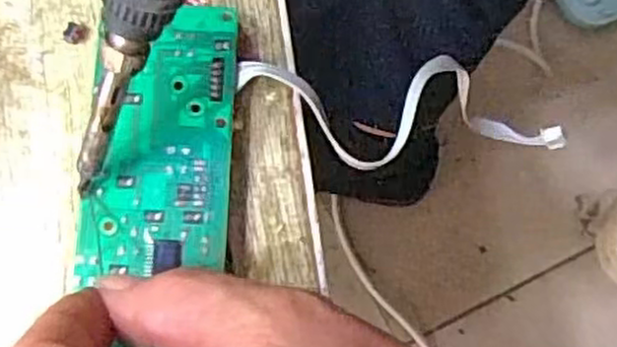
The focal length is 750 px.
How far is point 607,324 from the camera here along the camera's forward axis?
740mm

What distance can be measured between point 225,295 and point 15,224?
0.346 feet

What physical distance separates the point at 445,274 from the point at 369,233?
0.081 metres

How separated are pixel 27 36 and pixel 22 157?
4.4 cm

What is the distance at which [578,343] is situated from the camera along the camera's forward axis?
0.735 meters

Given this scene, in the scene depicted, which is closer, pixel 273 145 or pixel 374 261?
pixel 273 145

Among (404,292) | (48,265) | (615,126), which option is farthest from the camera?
(615,126)

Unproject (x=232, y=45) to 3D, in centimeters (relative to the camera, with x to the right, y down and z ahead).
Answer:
(-2.6, -4.3, 24.9)

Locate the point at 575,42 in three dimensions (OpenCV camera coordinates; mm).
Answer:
(273, -135, 794)

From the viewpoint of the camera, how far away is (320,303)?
0.163 metres

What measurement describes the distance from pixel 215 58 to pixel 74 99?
51 mm

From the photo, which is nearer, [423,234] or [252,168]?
[252,168]

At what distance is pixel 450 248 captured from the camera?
2.429 feet

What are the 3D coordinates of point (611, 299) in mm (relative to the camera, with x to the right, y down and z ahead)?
(285, 118, 743)

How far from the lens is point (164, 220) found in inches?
9.20

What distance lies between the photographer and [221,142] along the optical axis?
0.242m

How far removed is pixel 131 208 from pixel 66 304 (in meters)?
0.056

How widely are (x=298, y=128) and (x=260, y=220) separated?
0.034 metres

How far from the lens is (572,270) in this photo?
0.746 meters

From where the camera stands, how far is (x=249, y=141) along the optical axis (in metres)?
0.253

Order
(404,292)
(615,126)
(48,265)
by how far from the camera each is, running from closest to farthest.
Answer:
1. (48,265)
2. (404,292)
3. (615,126)

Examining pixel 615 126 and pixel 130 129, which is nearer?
pixel 130 129

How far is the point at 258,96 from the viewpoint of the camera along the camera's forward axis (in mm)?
257
